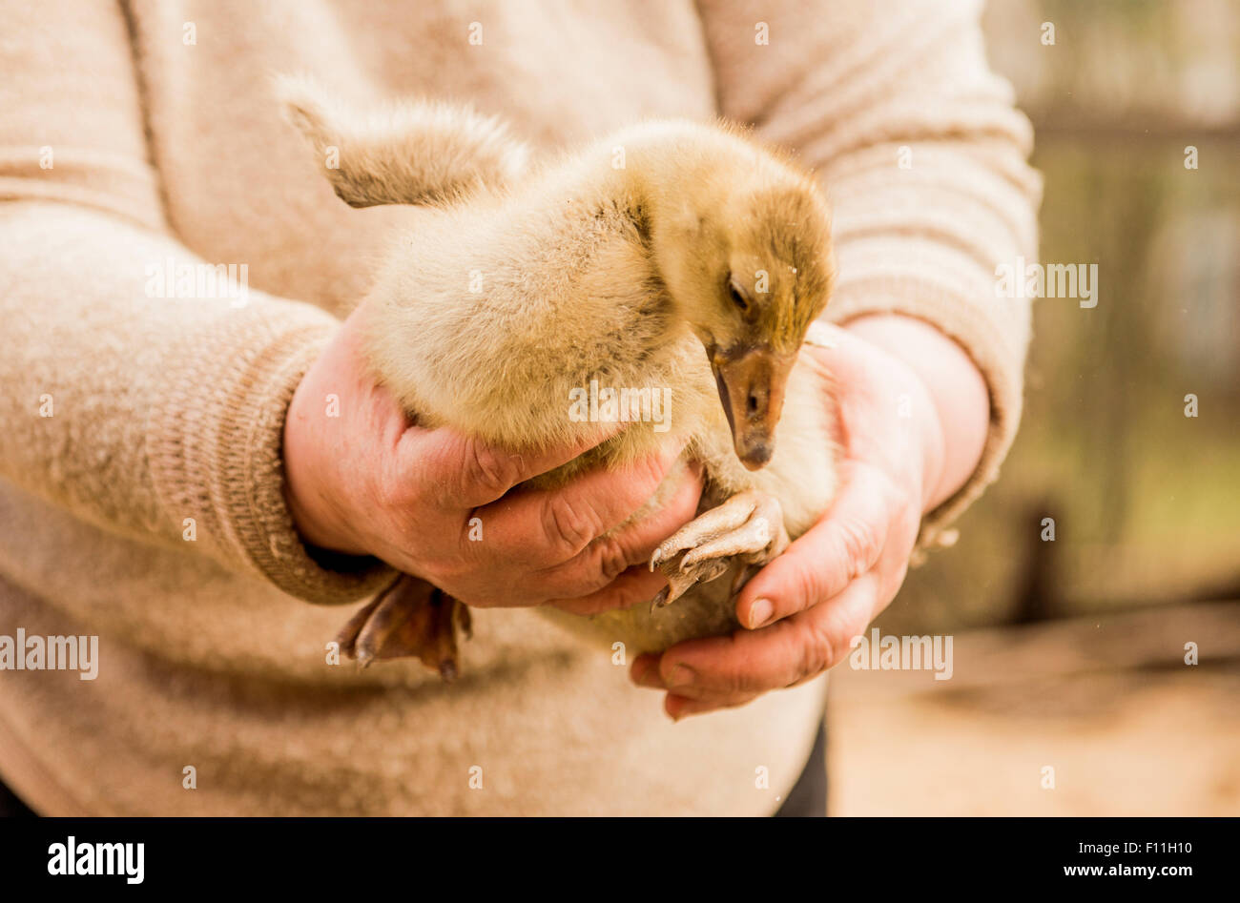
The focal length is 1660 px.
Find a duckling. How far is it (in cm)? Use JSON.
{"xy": [588, 318], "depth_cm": 52.9}
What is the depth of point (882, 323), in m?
0.678
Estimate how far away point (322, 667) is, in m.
0.688
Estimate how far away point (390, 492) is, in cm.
54.1
